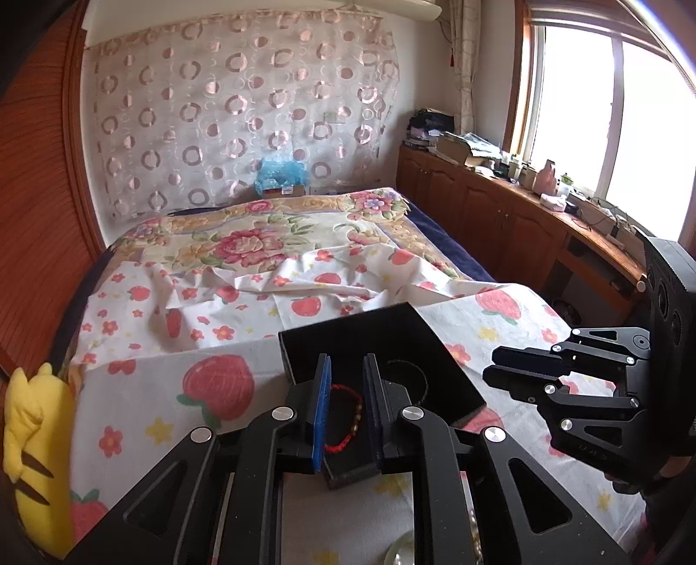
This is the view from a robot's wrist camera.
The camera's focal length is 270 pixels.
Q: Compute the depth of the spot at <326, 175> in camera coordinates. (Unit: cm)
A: 190.3
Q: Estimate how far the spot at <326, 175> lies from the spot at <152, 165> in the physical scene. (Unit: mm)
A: 1323
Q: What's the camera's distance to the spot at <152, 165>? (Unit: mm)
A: 1328
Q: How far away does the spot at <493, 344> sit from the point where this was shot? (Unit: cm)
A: 29.4
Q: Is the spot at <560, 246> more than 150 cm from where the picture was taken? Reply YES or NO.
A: NO
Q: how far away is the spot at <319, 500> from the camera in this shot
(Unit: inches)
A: 6.3
